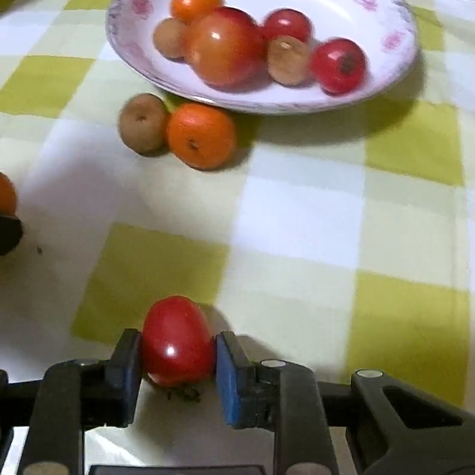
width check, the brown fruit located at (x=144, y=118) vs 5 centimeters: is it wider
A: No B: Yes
A: No
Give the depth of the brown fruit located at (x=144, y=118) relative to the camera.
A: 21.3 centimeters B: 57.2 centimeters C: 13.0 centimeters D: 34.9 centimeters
A: 21.3 centimeters
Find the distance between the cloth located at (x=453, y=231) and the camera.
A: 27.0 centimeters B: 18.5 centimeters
B: 18.5 centimeters
